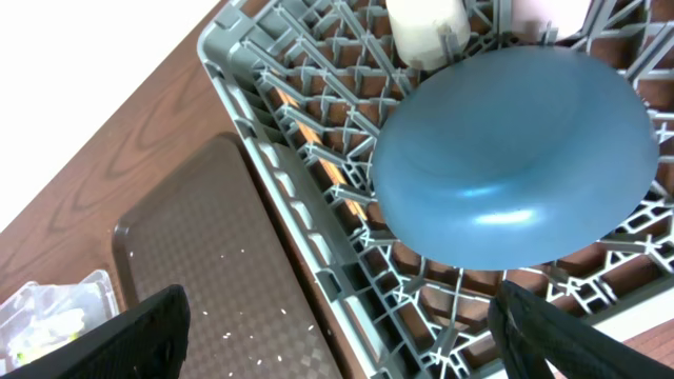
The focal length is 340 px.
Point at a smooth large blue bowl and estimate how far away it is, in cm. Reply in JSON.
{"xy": [516, 161], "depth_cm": 22.5}
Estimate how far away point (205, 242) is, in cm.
49.9
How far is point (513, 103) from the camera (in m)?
0.240
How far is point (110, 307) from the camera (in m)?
0.568
